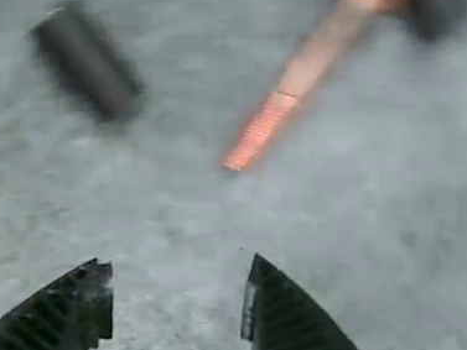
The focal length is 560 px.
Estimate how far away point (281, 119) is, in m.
0.175
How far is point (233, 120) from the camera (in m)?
0.179
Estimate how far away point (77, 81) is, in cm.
17.1
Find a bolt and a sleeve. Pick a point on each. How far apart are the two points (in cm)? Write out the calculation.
Bolt: pixel (307, 62), depth ≈ 17.3 cm
Sleeve: pixel (87, 61), depth ≈ 16.8 cm
Offset in the image plane ≈ 6.7 cm
Depth offset = 17.3 - 16.8 = 0.5 cm
Distance = sqrt(offset in the image plane^2 + depth offset^2) = sqrt(6.7^2 + 0.5^2) = 6.7 cm
